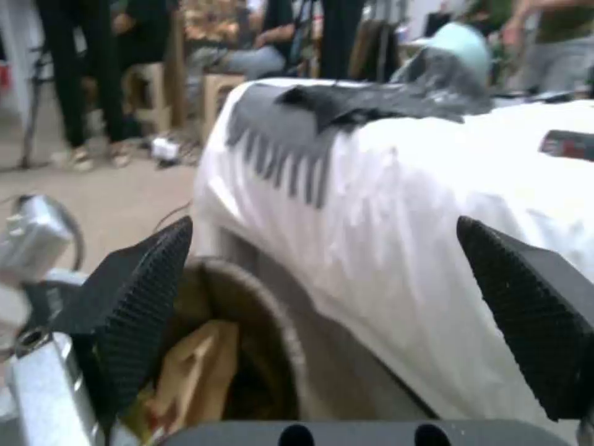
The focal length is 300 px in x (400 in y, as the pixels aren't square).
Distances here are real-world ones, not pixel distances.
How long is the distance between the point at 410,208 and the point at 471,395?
203 mm

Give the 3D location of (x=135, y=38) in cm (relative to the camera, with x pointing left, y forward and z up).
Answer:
(115.2, 210.2, 95.5)

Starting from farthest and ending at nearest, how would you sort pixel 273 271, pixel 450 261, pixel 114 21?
pixel 114 21 → pixel 273 271 → pixel 450 261

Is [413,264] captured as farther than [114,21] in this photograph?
No

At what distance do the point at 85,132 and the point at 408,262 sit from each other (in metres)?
2.10

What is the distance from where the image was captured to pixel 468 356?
387 mm

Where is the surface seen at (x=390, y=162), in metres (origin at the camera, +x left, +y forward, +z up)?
(-0.146, 0.483, 0.068)

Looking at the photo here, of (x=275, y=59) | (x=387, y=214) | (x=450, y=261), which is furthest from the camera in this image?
(x=275, y=59)

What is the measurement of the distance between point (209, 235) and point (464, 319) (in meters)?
0.90

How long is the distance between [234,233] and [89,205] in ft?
3.24

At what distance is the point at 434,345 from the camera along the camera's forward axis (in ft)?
1.40

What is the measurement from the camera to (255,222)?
0.85m

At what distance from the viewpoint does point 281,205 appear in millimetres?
740

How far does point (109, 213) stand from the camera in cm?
147.2

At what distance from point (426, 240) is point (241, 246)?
79.3cm

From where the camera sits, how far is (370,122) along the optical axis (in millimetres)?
541

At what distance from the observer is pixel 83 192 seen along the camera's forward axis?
1603mm

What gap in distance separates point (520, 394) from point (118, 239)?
142.0 cm

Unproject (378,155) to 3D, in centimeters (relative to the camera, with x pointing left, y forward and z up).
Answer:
(-13.2, 50.3, 8.0)

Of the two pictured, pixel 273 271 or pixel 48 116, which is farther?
pixel 48 116

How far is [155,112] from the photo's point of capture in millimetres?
2341

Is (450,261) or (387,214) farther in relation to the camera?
(387,214)

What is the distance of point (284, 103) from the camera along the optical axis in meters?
0.75
